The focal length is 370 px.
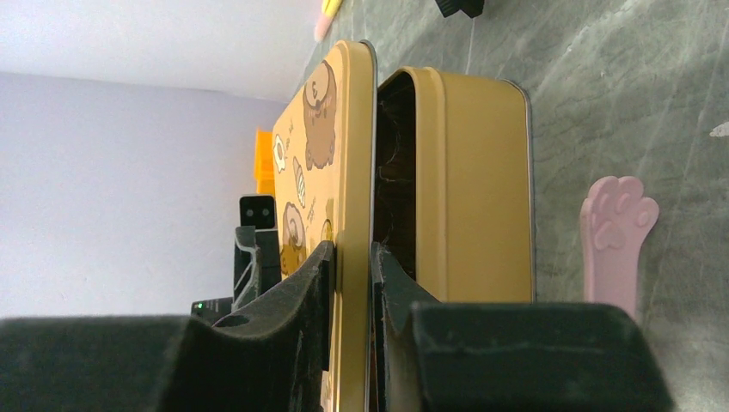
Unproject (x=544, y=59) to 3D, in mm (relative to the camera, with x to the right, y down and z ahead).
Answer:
(76, -63, 161)

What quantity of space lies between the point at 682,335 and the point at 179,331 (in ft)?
0.451

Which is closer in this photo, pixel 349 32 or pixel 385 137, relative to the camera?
pixel 385 137

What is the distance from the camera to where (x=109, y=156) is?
0.779 metres

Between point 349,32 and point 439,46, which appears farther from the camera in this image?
point 349,32

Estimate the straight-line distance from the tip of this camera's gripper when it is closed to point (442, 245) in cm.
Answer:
3.4

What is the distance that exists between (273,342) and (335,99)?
127 millimetres

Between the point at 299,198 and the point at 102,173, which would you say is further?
the point at 102,173

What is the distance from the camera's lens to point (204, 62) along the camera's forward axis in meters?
0.693

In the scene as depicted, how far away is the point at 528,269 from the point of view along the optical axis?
6.41 inches

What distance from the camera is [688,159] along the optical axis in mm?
110

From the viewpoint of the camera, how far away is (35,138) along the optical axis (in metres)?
0.738

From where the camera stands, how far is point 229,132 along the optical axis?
87.0 cm

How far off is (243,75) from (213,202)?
0.951 feet

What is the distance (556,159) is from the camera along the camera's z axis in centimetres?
15.5

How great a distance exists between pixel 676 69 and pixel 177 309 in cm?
90.1

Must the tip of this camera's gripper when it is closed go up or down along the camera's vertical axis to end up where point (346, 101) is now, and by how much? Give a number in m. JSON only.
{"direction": "up", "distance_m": 0.060}

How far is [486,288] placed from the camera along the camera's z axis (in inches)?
6.11

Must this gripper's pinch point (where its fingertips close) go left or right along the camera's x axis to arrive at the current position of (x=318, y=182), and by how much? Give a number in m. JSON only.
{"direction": "left", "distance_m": 0.021}

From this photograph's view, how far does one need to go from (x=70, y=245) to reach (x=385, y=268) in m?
0.882

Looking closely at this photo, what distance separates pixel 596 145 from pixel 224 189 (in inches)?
32.76

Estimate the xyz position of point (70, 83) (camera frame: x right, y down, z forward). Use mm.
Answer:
(-625, -251, 766)

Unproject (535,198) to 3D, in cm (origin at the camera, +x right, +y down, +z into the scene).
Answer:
(7.3, -0.3, 16.6)

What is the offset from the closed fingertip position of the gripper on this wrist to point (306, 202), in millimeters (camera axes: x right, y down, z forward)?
(-31, -20, 64)

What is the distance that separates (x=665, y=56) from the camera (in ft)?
0.380

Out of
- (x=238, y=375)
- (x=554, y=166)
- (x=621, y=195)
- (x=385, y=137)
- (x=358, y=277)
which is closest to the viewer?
(x=238, y=375)

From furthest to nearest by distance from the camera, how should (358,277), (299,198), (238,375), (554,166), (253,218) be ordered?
(253,218), (299,198), (554,166), (358,277), (238,375)
